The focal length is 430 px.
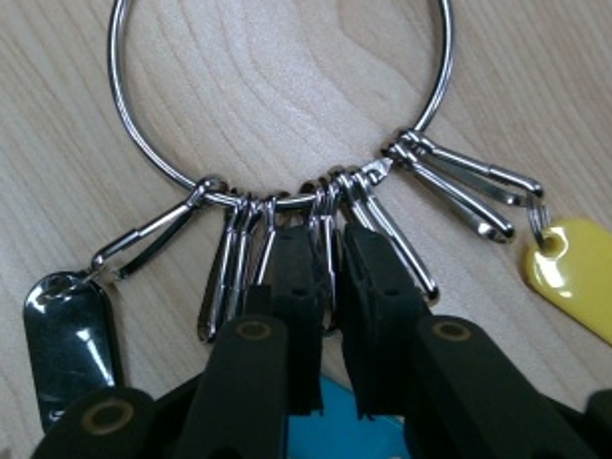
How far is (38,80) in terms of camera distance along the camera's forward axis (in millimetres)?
108

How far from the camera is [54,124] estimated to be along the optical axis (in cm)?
10.8

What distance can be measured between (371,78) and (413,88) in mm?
11

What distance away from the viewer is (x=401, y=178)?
0.374ft

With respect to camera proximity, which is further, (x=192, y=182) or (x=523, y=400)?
(x=192, y=182)

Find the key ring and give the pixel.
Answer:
(282, 100)

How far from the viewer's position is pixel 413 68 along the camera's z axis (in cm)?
11.4

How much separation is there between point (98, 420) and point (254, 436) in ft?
0.071

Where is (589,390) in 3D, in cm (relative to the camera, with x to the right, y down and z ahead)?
(7.5, 4.2, 11.7)

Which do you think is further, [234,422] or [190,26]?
[190,26]

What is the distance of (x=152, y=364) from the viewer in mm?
109

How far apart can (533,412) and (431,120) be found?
7.9cm

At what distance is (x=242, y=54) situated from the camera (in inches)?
4.40

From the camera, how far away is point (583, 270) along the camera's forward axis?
0.112 m

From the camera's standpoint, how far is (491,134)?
0.115 metres

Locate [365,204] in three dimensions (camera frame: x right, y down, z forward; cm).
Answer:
(1.4, -0.6, 10.5)

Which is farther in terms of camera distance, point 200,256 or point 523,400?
point 200,256

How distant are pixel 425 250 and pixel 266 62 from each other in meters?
0.064
